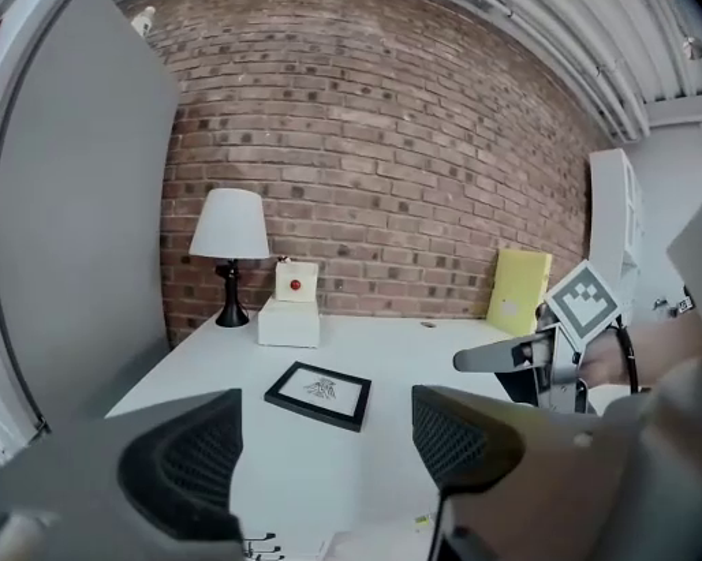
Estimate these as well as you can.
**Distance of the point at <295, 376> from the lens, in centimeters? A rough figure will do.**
33

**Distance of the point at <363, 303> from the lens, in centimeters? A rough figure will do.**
73

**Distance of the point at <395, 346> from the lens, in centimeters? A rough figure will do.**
53

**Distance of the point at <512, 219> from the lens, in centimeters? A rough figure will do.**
81

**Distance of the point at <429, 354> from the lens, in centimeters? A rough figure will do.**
50

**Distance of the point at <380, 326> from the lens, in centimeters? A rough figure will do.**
66

